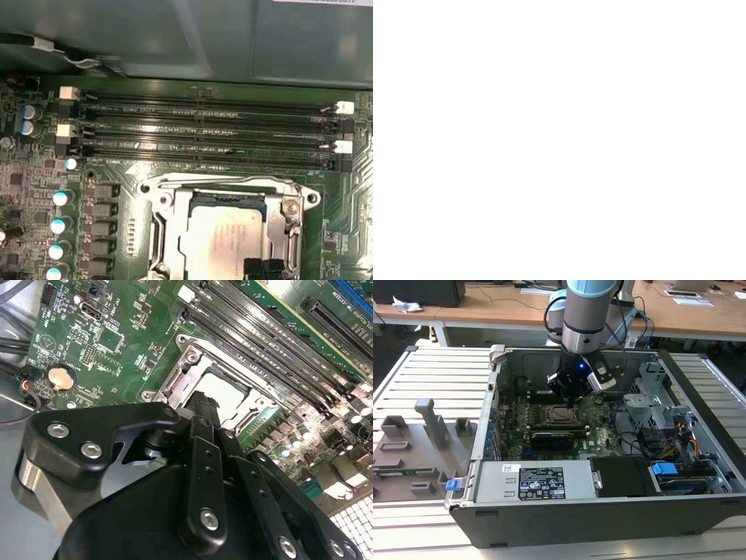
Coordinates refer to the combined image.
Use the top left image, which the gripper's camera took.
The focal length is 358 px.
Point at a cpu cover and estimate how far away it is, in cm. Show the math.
Pixel: (224, 184)
Opposite edges: (148, 238), (301, 244)
Apparent span = sqrt((301 - 148)^2 + (244 - 238)^2) = 153 px
True span ≈ 8.3 cm
Distance from the camera = focal length * true span / apparent span = 358 * 8.3 / 153 = 19.4 cm
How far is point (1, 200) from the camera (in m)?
0.201
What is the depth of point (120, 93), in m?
0.205
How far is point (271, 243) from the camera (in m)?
0.192
